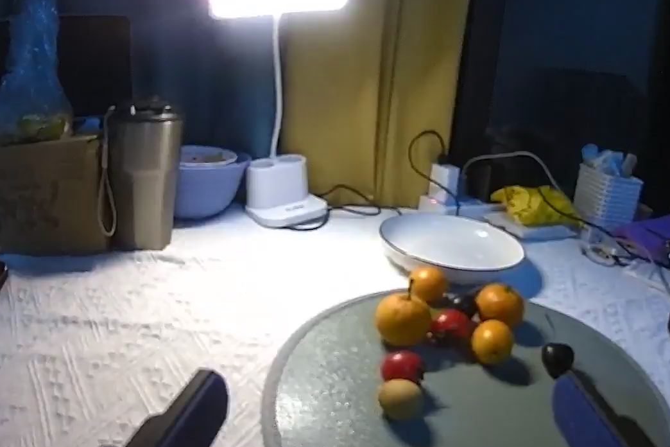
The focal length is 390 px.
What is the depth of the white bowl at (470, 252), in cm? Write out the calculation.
Real size ≈ 17.2 cm
Edge pixels: (380, 231), (519, 264)
Size in pixels = √((519 − 380)² + (264 − 231)²) = 143 px
Depth = focal length × real size / size in pixels = 390 × 17.2 / 143 = 46.9 cm
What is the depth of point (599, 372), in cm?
29.2
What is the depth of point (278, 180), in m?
0.522
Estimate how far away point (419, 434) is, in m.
0.224
